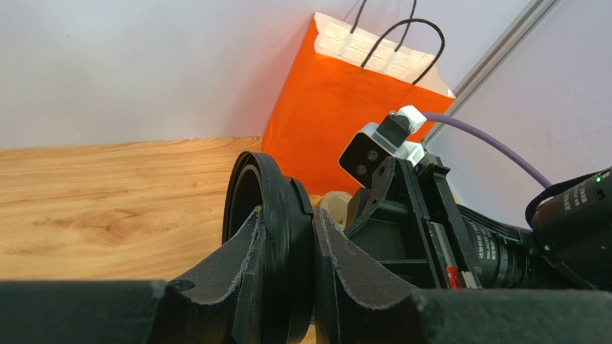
which nearer pixel x=461, y=201 vs the black lids near x=265, y=187: black lids near x=265, y=187
pixel x=15, y=233 depth estimate (cm): 45
est. distance pixel x=516, y=266 to the black lids near x=265, y=187 (cm): 18
